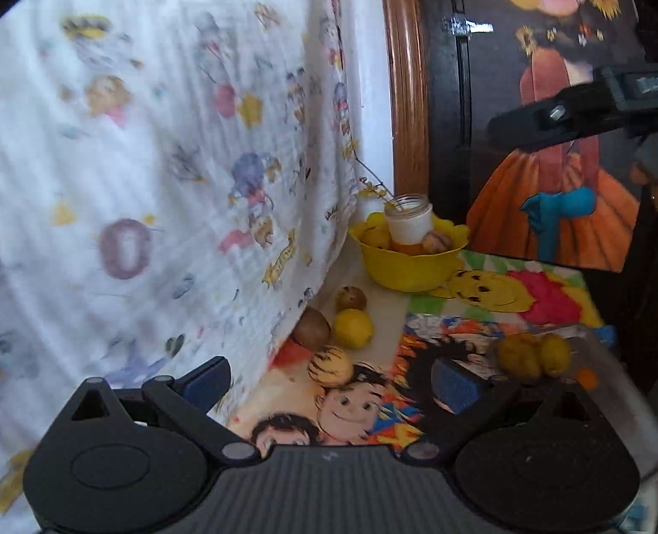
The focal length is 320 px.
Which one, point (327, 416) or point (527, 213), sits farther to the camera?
point (527, 213)

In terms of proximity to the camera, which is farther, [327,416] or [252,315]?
[327,416]

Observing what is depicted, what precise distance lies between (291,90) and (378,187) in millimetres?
304

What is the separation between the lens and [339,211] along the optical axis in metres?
0.48

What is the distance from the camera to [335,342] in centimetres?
44.2

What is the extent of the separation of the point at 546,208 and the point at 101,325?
3.172 ft

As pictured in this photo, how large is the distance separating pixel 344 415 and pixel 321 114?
389 mm

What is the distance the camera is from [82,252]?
12.7 cm

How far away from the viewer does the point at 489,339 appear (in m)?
0.41

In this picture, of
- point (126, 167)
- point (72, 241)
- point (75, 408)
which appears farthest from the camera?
point (126, 167)

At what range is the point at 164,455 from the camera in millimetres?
50

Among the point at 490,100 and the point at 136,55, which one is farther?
the point at 490,100

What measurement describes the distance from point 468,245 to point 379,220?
0.42 metres

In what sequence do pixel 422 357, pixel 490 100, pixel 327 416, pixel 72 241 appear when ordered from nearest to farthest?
pixel 72 241, pixel 327 416, pixel 422 357, pixel 490 100

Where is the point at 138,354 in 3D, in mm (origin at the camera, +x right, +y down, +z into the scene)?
(-117, 52, 162)

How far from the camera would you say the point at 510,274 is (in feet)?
1.87

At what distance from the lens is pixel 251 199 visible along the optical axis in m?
0.25

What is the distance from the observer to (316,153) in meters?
0.41

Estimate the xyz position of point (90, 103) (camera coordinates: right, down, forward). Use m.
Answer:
(-0.129, -0.091, 0.117)

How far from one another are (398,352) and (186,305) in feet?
1.00

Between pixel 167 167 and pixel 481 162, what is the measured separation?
804 mm

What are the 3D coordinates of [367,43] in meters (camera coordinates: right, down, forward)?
(0.078, -0.467, 0.531)

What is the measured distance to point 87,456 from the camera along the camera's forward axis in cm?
4.3
